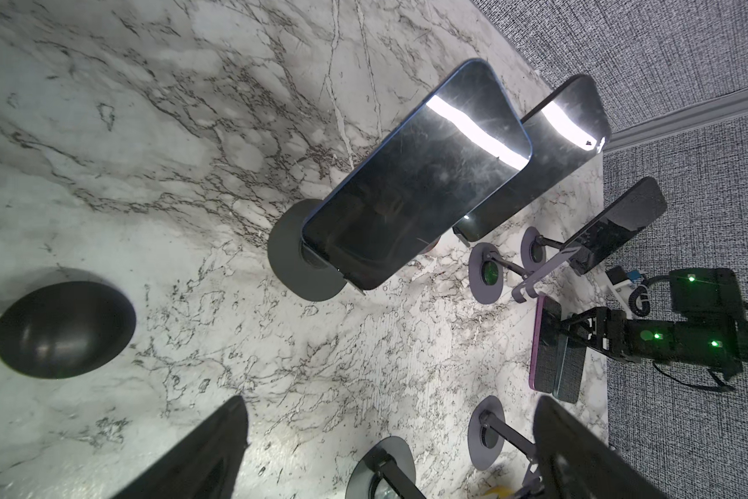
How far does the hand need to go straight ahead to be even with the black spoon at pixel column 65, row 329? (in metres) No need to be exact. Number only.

0.05

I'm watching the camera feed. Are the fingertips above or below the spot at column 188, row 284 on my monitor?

below

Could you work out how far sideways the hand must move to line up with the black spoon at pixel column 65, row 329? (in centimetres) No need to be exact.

left by 17

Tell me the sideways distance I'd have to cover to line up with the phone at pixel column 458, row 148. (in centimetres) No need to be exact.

right by 4

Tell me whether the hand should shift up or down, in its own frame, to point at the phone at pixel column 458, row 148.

up

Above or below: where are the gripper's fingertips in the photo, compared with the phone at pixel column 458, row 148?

below

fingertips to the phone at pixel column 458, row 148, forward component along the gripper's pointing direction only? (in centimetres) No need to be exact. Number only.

11

